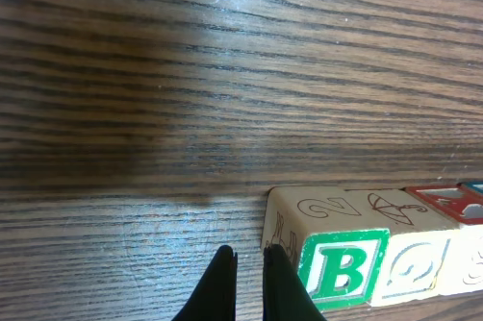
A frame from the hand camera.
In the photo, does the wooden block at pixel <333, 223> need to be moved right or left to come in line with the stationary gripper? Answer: left
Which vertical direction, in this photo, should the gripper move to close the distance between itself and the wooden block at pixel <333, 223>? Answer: up
